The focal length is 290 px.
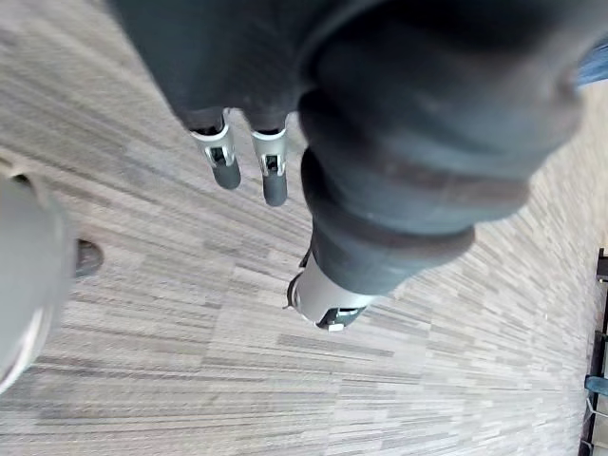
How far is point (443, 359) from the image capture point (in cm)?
125.0

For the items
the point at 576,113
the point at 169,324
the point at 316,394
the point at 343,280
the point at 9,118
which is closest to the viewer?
the point at 576,113

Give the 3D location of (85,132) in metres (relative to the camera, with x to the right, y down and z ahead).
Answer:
(-0.383, -0.181, 0.483)

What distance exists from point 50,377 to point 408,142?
0.66 m

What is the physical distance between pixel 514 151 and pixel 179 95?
0.298 feet

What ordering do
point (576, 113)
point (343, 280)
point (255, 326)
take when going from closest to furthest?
point (576, 113), point (343, 280), point (255, 326)

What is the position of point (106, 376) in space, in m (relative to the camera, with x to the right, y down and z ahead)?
(-0.370, 0.246, 0.517)

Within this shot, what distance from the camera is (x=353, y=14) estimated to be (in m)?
0.06

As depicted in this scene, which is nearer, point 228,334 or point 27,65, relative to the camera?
point 27,65

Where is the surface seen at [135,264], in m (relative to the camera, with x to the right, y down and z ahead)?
(-0.332, 0.047, 0.537)

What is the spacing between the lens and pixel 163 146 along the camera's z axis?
0.56m

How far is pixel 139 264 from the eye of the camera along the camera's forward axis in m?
0.54

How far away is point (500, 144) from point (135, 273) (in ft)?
2.00

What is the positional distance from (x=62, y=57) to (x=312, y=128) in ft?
2.02

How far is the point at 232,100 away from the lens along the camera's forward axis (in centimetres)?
8.7

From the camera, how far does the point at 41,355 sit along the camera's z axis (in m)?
0.46

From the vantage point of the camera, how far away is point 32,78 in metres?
0.44

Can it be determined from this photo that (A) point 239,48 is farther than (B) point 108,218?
No

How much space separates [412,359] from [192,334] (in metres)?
0.85

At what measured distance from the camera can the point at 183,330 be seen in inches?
23.43

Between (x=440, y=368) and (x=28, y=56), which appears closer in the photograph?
(x=28, y=56)

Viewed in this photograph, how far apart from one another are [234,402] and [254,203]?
0.47 metres

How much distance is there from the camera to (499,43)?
0.05m
